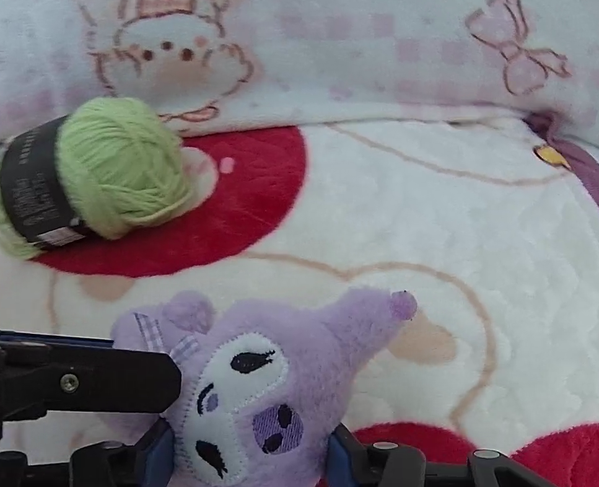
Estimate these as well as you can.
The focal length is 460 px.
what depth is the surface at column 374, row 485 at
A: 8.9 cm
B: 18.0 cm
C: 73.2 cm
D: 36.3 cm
A

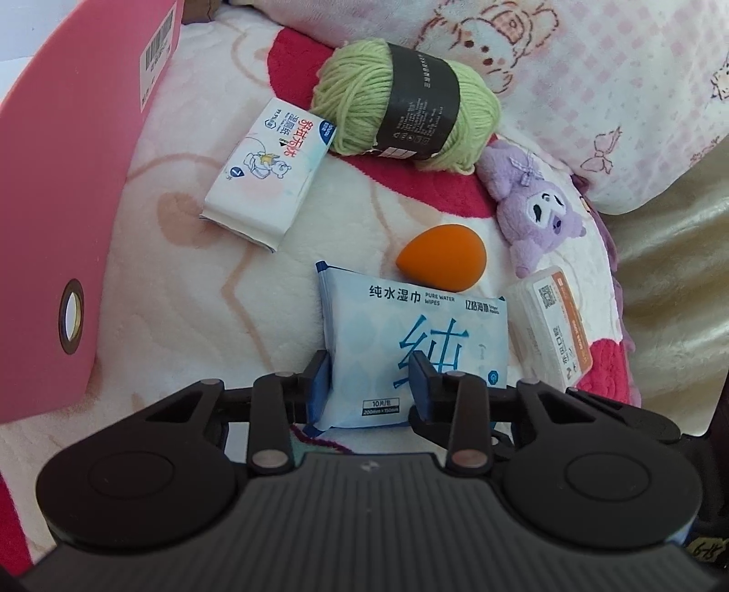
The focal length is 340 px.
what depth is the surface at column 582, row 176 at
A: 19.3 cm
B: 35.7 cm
B

